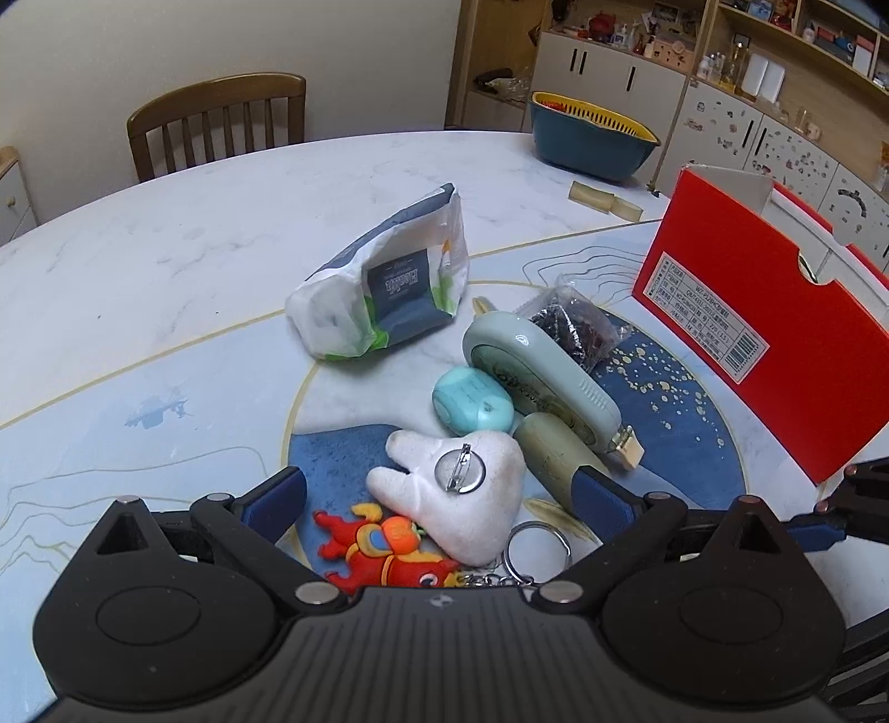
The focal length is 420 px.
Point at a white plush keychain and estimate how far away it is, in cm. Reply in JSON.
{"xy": [461, 488], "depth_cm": 14.5}
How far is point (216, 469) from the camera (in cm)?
16.2
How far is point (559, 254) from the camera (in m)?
0.32
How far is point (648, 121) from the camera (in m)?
1.66
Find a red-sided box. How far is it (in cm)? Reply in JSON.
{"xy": [745, 272], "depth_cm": 20.3}
